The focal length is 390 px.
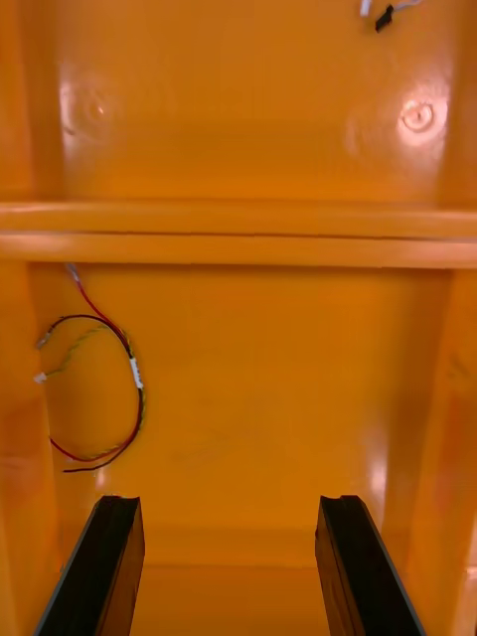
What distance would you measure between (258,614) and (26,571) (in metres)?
0.18

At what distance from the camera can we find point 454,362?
10.90 inches

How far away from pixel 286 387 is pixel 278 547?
0.15 metres

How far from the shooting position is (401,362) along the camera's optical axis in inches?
11.69

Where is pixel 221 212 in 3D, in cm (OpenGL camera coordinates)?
(-0.5, 5.6, -20.7)

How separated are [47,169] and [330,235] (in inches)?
7.57

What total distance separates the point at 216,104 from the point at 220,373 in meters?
0.18

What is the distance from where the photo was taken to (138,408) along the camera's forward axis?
30.3 cm

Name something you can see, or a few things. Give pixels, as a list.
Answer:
- spare cable (136,373)

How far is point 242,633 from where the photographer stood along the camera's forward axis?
0.944 ft

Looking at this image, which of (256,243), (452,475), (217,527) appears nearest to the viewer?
(256,243)

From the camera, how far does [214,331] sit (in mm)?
290

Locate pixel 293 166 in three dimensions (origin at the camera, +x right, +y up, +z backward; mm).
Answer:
(42, 101, -261)

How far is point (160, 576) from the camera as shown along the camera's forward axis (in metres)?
0.33

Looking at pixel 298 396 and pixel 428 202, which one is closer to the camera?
pixel 428 202

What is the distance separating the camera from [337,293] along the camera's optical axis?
28.4 centimetres

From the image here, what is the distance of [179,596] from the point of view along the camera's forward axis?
313 millimetres

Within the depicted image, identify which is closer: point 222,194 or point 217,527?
point 222,194
